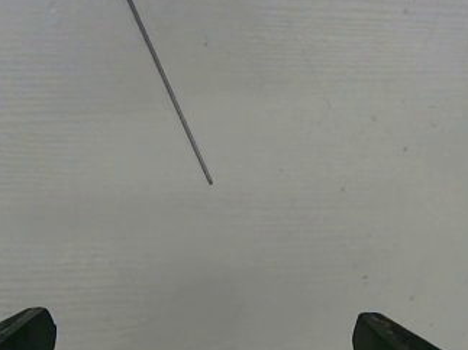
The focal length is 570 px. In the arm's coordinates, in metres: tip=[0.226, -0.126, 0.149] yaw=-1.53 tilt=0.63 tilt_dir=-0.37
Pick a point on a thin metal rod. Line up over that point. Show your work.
Thin metal rod: pixel (151, 51)
Where the gripper would land: (136, 210)
Offset right in the image ≈ 0.010 m
Offset up in the image ≈ 0.073 m
Image right, in the arm's axes = (cos(yaw), sin(yaw)) = (cos(-1.53), sin(-1.53)) = (0.041, -0.999)
Image up, in the arm's axes = (-sin(yaw), cos(yaw)) = (0.999, 0.041)
Move = offset right × image right + offset up × image up = 0.010 × (0.041, -0.999) + 0.073 × (0.999, 0.041) = (0.073, -0.007) m
Goal = tip + move = (0.226, -0.126) + (0.073, -0.007) = (0.299, -0.133) m
Length of the move = √(0.073² + (-0.007)²) = 0.073 m
Lined up before the move (within 0.02 m)? 0.073 ≥ 0.02, so no
